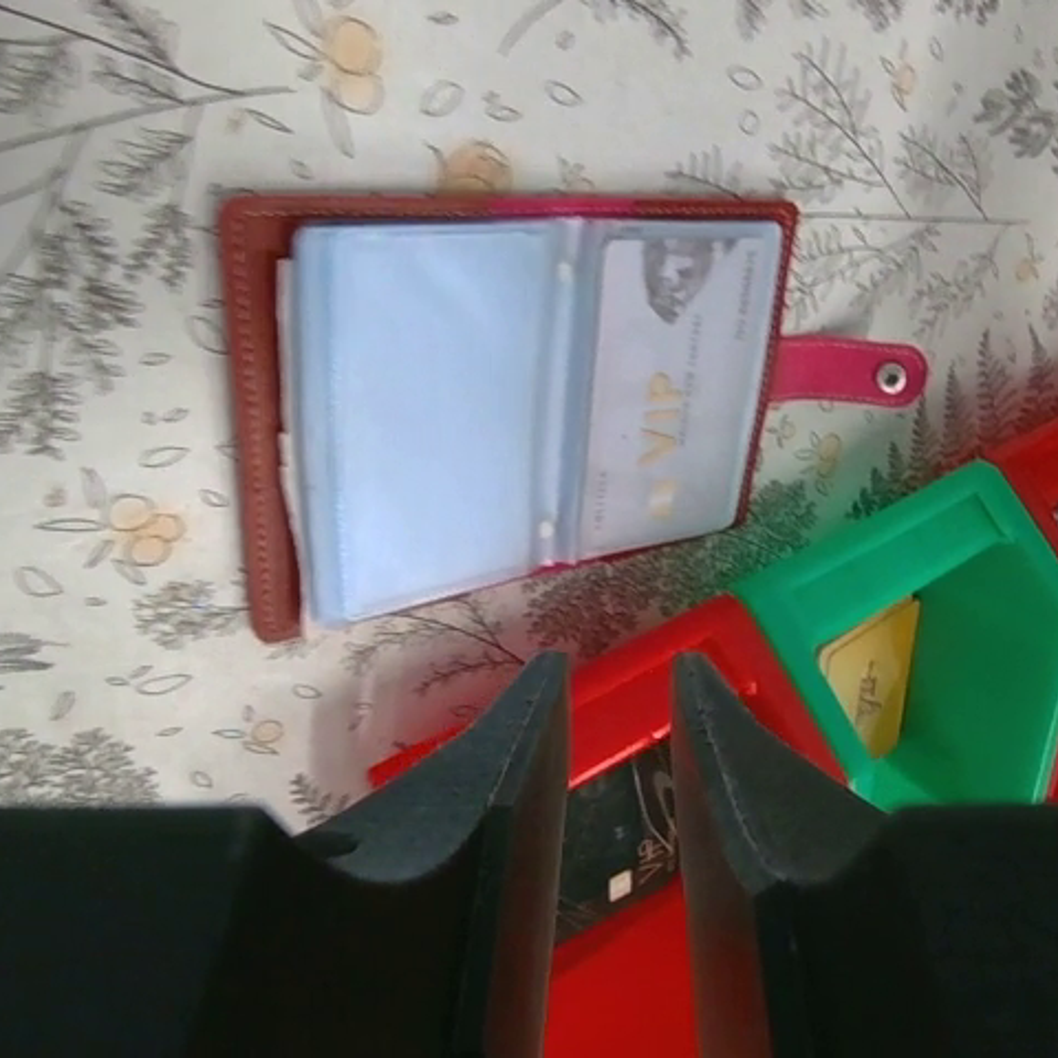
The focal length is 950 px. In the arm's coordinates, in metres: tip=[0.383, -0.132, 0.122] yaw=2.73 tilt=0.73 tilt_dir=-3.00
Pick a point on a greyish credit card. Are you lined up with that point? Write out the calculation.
Greyish credit card: at (688, 274)
Going straight down, the gripper lands at: (370, 452)
Offset right in the picture ≈ 0.093 m
Offset up in the picture ≈ 0.026 m
Picture right, in the arm's axes = (cos(yaw), sin(yaw)) = (cos(2.73), sin(2.73)) = (-0.916, 0.400)
Picture up, in the arm's axes = (-sin(yaw), cos(yaw)) = (-0.400, -0.916)
Move = offset right × picture right + offset up × picture up = 0.093 × (-0.916, 0.400) + 0.026 × (-0.400, -0.916) = (-0.096, 0.013) m
Target = tip + move = (0.383, -0.132) + (-0.096, 0.013) = (0.287, -0.119) m
Length of the move = √((-0.096)² + 0.013²) = 0.097 m
Lined up (within 0.02 m)? 0.097 ≥ 0.02, so no
